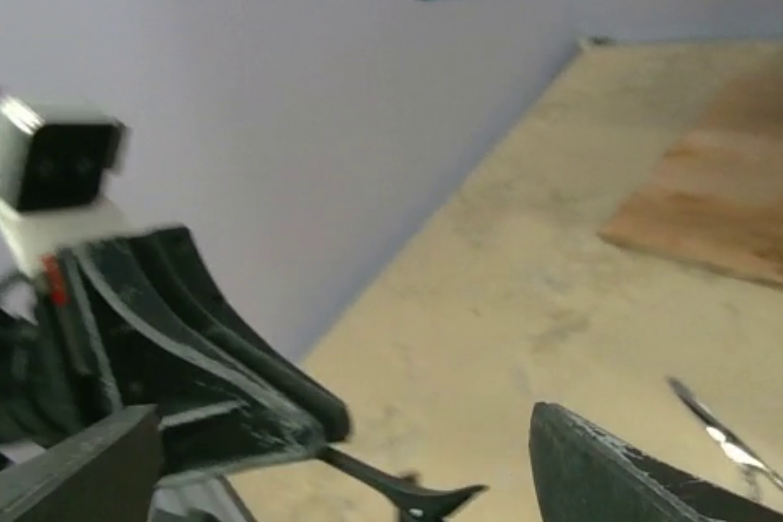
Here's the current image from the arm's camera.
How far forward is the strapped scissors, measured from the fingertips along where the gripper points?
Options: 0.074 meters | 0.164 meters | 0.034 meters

0.164 meters

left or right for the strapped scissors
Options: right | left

right

